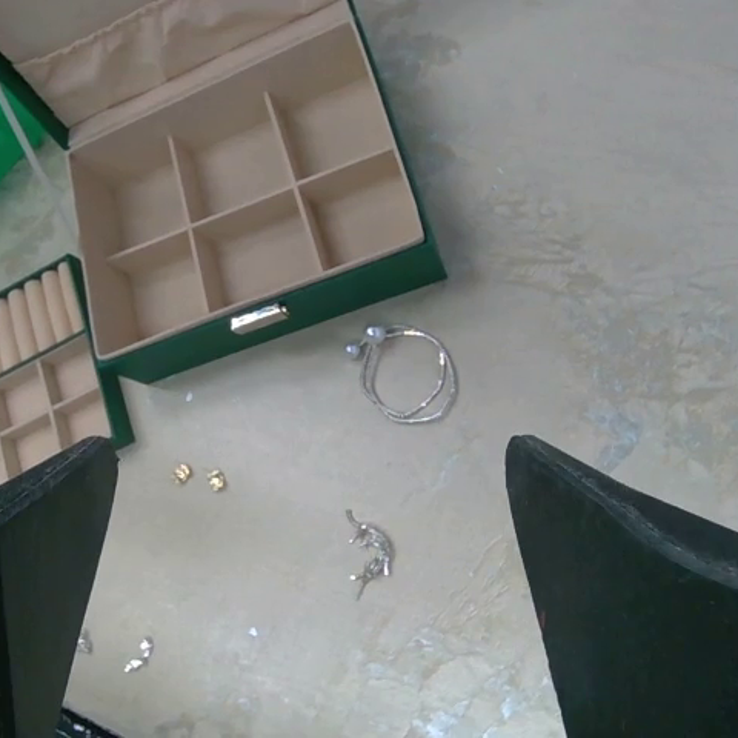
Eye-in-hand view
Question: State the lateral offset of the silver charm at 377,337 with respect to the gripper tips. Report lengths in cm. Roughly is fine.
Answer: right by 4 cm

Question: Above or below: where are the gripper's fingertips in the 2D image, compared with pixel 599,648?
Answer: above

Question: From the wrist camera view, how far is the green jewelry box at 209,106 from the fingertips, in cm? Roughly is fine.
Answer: about 39 cm

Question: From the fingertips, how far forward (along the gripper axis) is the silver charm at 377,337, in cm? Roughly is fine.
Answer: about 21 cm

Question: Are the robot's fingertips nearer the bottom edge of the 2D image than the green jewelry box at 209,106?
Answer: yes

